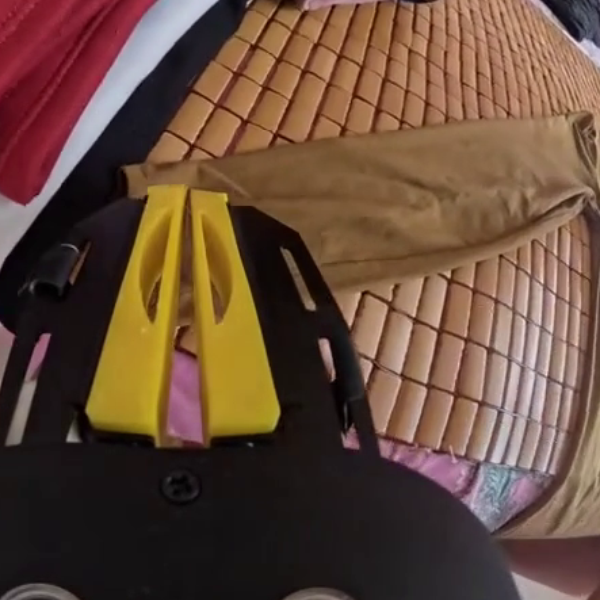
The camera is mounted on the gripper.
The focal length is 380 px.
Find the distance between the spot at pixel (126, 125) and the camera. A rough figure will do.
That's 21 cm.
If you stretched a string from the spot at pixel (126, 125) straight to the spot at pixel (467, 350), how long would it be? A rough figure will do.
31 cm
Is the spot at pixel (306, 15) out past 60 cm from the camera?
No
Could you estimate how far the spot at pixel (81, 160) is from the camera? A rough figure will do.
19 cm or so.
